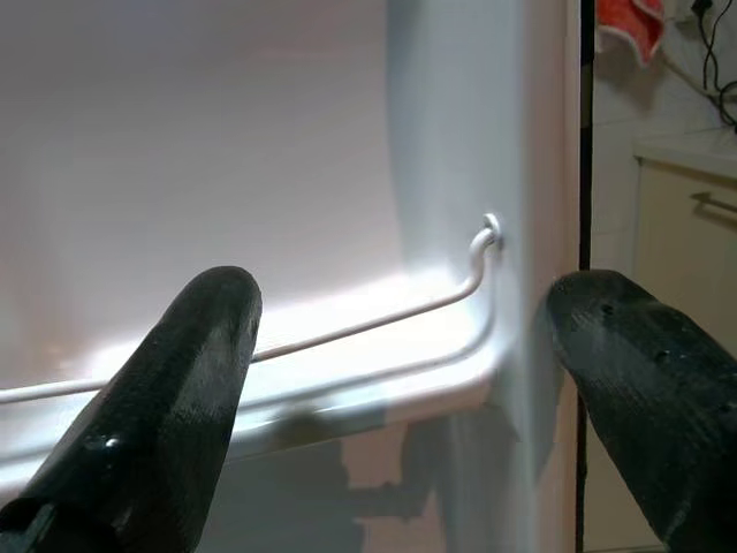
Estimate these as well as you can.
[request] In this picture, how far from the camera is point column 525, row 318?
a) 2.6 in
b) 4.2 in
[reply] b
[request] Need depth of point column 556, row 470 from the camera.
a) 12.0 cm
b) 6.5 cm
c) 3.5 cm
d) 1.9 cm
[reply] a
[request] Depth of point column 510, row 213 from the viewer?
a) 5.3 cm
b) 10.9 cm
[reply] b
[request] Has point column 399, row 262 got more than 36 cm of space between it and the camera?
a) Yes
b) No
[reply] b
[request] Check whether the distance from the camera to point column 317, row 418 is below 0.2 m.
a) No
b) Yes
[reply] b
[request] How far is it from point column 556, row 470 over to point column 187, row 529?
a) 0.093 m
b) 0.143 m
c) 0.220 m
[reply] a
